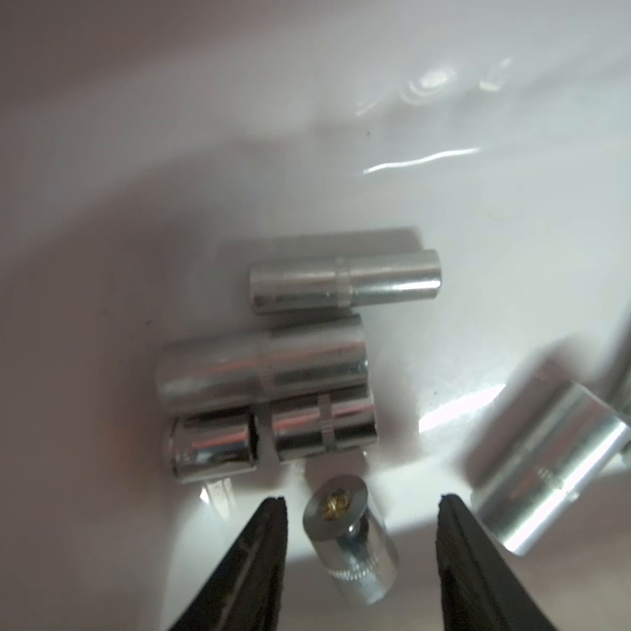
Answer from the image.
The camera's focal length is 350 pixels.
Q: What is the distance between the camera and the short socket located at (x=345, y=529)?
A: It's roughly 0.093 m from the lens.
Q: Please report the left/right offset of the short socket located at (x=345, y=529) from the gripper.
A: Should be 0.004 m left.
